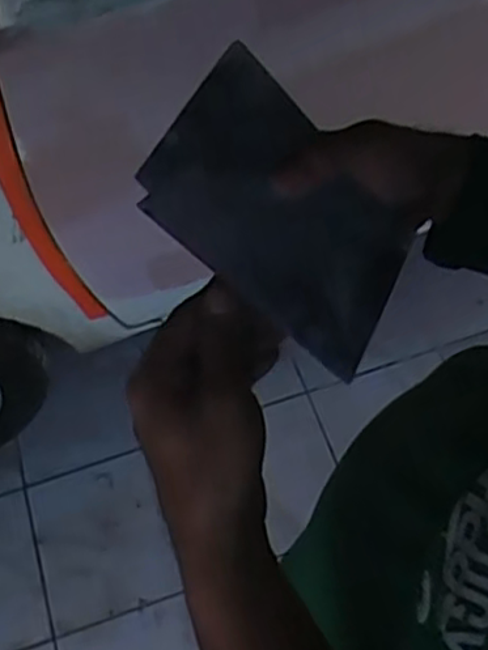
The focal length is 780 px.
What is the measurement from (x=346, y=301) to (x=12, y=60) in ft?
1.936

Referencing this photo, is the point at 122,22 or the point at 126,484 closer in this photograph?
the point at 122,22

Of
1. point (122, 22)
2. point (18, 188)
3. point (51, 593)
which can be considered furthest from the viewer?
point (51, 593)

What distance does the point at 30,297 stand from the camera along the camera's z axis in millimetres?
1179

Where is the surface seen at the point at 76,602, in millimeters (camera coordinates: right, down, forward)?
(-307, 509, 1456)

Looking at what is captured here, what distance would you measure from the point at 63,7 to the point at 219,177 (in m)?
0.540

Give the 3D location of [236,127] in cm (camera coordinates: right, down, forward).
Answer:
(-0.4, -10.3, 40.5)

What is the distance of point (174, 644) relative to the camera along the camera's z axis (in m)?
1.429

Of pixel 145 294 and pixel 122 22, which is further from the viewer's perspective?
pixel 145 294

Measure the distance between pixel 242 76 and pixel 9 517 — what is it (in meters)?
1.326

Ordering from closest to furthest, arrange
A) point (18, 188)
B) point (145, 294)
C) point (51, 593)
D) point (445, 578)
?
1. point (445, 578)
2. point (18, 188)
3. point (145, 294)
4. point (51, 593)

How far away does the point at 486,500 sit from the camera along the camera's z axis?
0.277 meters

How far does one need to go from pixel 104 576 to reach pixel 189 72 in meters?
0.954

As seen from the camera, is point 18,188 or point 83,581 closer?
point 18,188

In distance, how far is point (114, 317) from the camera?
1.311m

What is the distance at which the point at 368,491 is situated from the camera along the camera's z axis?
0.440m

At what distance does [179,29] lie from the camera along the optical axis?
3.018ft

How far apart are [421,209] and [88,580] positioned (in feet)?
4.043

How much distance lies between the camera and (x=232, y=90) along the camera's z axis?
0.402 m

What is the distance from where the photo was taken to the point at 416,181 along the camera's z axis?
17.53 inches

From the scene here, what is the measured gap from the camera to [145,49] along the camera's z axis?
917 millimetres

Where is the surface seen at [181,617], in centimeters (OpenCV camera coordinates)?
(-11.5, 53.7, 145.0)

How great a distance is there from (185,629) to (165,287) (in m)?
0.630
